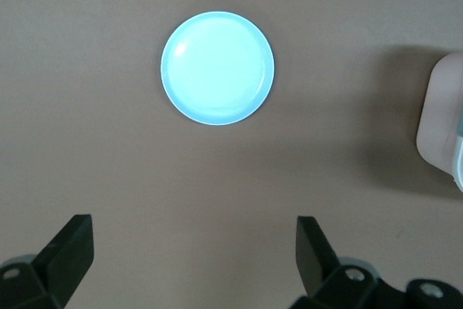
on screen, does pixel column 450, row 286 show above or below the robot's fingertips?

below

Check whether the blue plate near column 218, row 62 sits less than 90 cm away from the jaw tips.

yep

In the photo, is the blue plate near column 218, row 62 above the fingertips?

yep

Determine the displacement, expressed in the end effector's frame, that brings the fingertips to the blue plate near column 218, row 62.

right: 1.3 cm / up: 9.5 cm / forward: 42.6 cm

